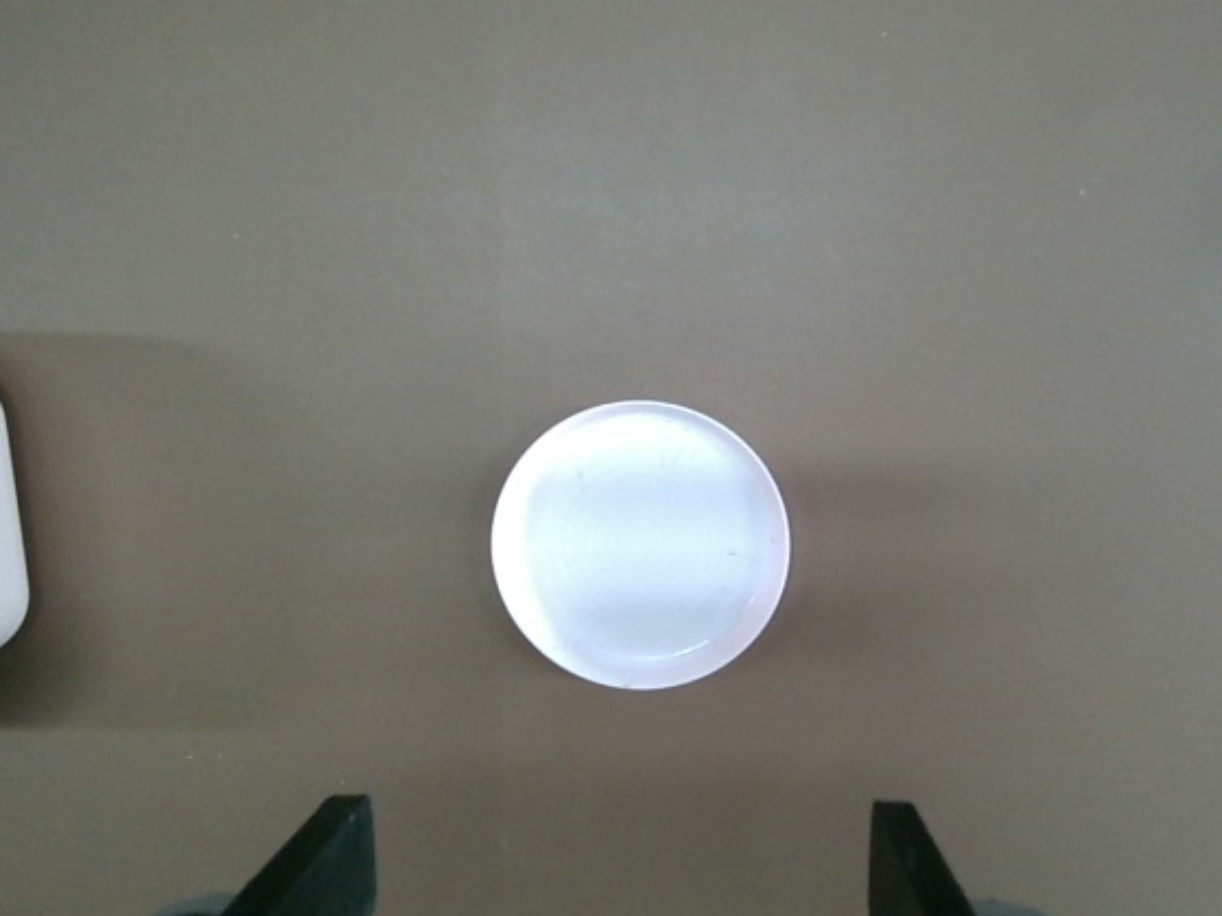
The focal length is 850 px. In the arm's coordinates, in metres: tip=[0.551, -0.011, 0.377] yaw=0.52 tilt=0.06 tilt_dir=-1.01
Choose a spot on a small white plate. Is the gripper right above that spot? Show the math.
Small white plate: pixel (641, 521)
Going straight down, the gripper lands at: (662, 501)
Error right in the picture ≈ -0.013 m
Error up in the picture ≈ -0.013 m
Picture right, in the arm's axes = (cos(yaw), sin(yaw)) = (cos(0.52), sin(0.52)) = (0.868, 0.497)
Picture up, in the arm's axes = (-sin(yaw), cos(yaw)) = (-0.497, 0.868)
Move = error right × picture right + error up × picture up = -0.013 × (0.868, 0.497) + (-0.013) × (-0.497, 0.868) = (-0.005, -0.018) m
Target = tip + move = (0.551, -0.011) + (-0.005, -0.018) = (0.546, -0.029) m
Length of the move = √((-0.005)² + (-0.018)²) = 0.019 m
Lined up (within 0.02 m)? 0.019 < 0.02, so yes
